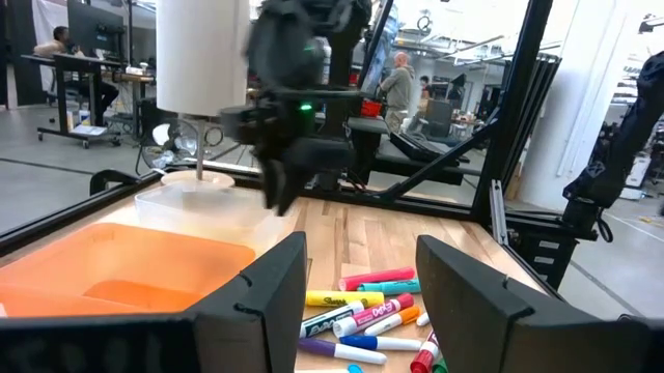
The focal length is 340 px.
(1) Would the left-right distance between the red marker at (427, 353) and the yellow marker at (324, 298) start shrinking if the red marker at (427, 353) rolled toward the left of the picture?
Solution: yes
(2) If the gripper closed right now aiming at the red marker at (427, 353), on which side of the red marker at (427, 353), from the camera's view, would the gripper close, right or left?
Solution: left
